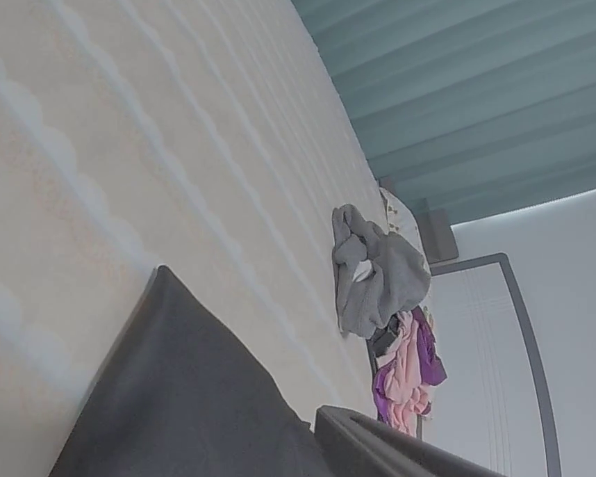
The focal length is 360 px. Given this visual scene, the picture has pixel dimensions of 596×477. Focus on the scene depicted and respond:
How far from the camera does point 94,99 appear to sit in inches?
6.76

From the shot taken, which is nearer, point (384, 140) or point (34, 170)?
point (34, 170)

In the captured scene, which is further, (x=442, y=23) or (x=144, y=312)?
(x=442, y=23)

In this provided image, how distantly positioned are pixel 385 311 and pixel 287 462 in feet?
0.98

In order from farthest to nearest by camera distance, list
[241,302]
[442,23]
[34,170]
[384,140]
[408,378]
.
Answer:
[384,140] → [442,23] → [408,378] → [241,302] → [34,170]

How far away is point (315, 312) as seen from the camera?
42.7 centimetres

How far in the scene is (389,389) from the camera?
2.213ft

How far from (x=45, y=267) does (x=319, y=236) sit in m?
0.41

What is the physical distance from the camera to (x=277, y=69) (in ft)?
1.88

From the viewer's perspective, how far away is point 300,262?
415 mm

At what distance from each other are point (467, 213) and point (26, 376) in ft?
6.66

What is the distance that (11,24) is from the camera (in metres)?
0.12

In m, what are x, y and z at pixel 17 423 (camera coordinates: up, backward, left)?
(-0.072, -0.096, 0.098)

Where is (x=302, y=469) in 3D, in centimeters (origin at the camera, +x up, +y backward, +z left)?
(-19.0, -28.0, -1.6)

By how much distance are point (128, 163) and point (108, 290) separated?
0.08m

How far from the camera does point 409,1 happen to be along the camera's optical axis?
130.3 centimetres

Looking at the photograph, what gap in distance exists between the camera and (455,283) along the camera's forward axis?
1588 mm

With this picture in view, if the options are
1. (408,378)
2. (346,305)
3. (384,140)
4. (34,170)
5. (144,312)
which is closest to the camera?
(34,170)

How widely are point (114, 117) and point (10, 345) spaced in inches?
5.58

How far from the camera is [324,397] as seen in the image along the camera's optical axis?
40.7 centimetres

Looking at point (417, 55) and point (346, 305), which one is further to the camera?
point (417, 55)

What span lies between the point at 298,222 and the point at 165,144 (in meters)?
0.24

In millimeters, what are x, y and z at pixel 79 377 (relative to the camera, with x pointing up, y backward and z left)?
(-62, -128, 89)
